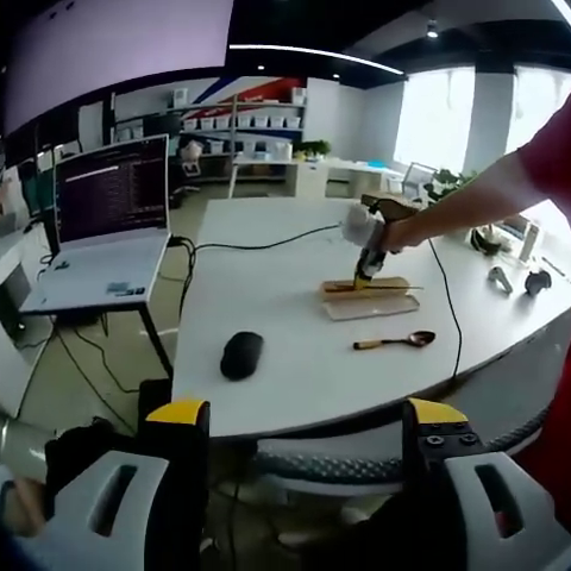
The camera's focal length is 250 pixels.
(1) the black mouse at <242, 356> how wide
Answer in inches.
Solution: about 2.2 inches
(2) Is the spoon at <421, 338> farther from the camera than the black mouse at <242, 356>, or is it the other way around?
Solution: the spoon
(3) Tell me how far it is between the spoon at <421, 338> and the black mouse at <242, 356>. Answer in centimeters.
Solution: about 35.9 centimeters
